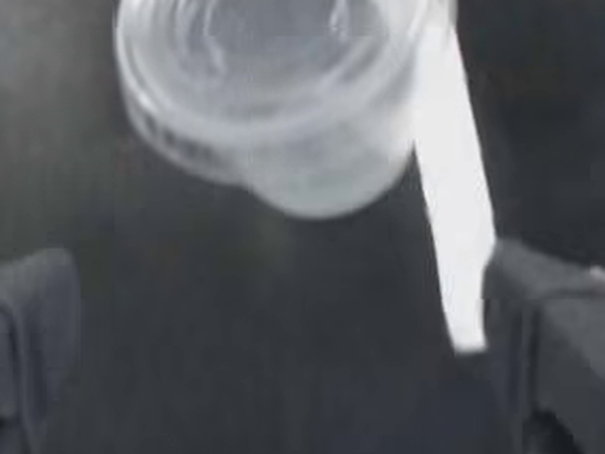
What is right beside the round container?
A narrow white strip is next to it, on its right.
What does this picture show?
A blurry close-up shows a clear, round lidded container and a narrow white strip on a dark surface, with dark gripper fingers at the left and right edges.
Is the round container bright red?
No, it's clear.
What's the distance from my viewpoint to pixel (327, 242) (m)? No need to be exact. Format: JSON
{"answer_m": 0.20}
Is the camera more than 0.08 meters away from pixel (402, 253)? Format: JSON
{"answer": true}
